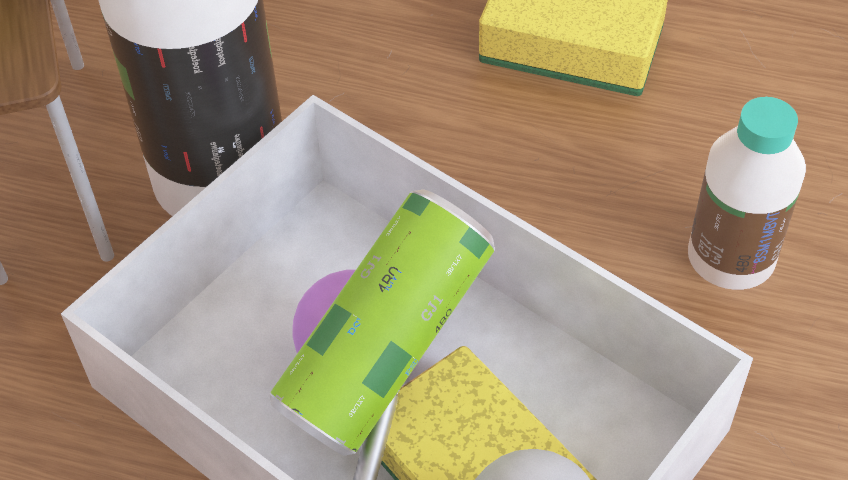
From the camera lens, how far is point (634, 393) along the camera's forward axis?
747 mm

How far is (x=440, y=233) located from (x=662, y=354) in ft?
0.49

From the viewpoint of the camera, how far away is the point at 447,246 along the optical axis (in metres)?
0.66

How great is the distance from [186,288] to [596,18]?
0.32m

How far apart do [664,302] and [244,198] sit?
256 millimetres

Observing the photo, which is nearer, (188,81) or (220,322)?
(188,81)

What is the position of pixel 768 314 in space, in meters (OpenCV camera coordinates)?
(0.203, 0.044, 0.781)

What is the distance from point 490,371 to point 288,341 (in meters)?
0.12

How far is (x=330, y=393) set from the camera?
0.65 metres

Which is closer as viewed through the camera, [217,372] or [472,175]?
[217,372]

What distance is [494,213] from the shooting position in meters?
0.74

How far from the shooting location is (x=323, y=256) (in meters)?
0.81

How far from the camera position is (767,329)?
77.4 centimetres

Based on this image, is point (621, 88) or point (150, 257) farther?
point (621, 88)

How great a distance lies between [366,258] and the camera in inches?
26.54

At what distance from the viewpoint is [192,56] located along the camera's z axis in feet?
2.33

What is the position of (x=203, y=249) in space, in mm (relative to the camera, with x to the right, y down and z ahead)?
(-128, 6, 773)
